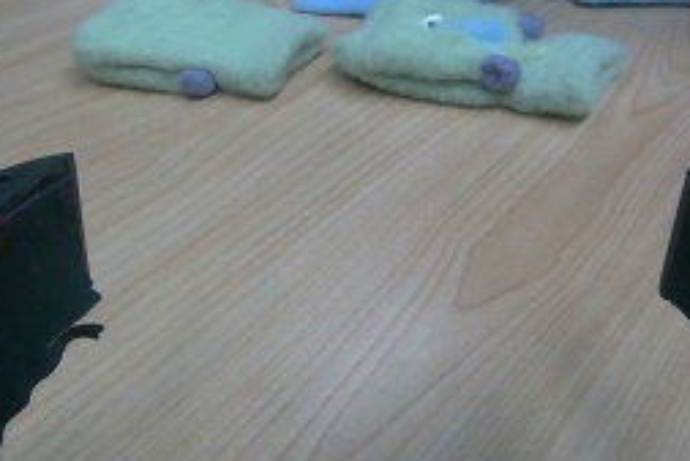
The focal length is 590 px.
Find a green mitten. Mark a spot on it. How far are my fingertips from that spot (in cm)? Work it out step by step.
Where the fingertips would meet: pixel (372, 192), depth ≈ 11.2 cm
Green mitten: pixel (173, 42), depth ≈ 27.2 cm
Forward = object depth − fingertip depth = 27.2 − 11.2 = 16.0 cm
Right of the fingertips ≈ -7.7 cm
Down from the fingertips ≈ -6.0 cm
Distance = √(forward² + right² + down²) = √(16.0² + (-7.7)² + (-6.0)²) = 18.7 cm
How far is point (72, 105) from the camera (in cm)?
27.1
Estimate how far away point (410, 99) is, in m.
0.255
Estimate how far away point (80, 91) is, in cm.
28.1
